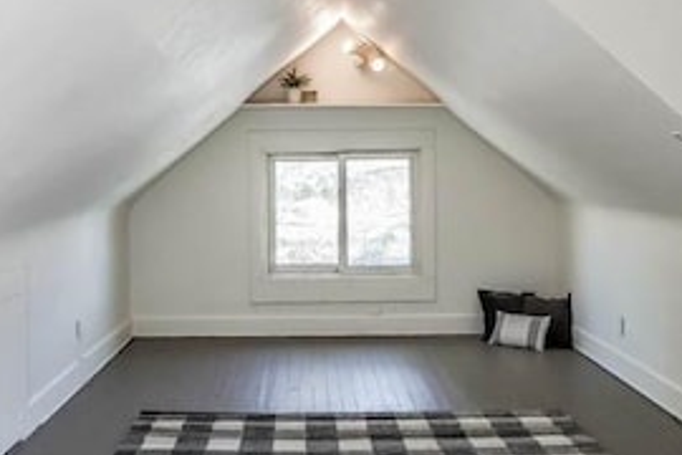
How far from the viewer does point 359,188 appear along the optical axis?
7.54m

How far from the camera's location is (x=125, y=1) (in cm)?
263

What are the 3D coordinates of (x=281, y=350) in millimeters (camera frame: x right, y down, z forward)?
(-362, 771, 6713)

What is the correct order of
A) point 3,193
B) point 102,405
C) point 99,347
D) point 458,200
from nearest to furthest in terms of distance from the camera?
1. point 3,193
2. point 102,405
3. point 99,347
4. point 458,200

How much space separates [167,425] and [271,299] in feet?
9.28

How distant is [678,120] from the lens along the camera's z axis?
324 cm

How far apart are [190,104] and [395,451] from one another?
179 centimetres

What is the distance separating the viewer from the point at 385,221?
753cm

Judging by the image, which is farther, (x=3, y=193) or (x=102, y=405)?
(x=102, y=405)

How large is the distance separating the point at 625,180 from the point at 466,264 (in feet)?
8.84

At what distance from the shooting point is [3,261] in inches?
164

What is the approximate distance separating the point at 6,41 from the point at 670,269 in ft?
11.2

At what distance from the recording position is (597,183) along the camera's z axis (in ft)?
17.3

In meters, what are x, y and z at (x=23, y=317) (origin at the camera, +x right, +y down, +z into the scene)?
(-1.27, 0.36, 4.43)

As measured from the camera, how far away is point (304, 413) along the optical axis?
4.87 m

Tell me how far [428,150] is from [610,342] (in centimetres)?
219

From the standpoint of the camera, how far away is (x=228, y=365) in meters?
6.16

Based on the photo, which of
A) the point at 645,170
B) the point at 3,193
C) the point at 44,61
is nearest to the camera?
the point at 44,61

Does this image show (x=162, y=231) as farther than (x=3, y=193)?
Yes

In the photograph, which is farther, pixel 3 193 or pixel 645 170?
pixel 645 170

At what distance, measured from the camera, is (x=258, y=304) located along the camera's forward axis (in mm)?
7399

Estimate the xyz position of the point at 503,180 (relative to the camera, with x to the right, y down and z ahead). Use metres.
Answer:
(1.15, -0.33, 7.34)

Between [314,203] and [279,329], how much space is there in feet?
3.04
